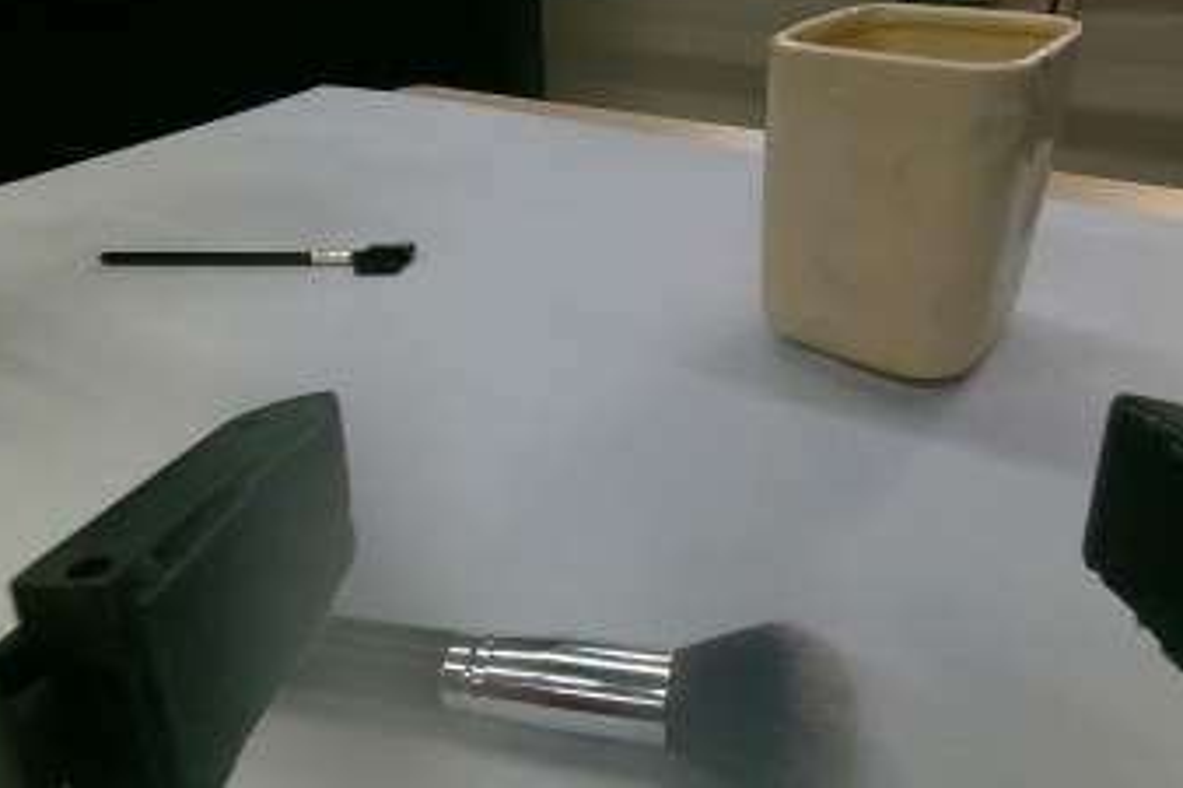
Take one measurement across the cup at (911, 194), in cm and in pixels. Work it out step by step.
Physical span ≈ 13.4 cm
Opposite edges: (897, 376), (927, 10)
Apparent span = sqrt((927 - 897)^2 + (376 - 10)^2) = 367 px
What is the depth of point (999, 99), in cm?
20.5
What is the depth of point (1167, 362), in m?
0.27
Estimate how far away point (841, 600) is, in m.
0.19
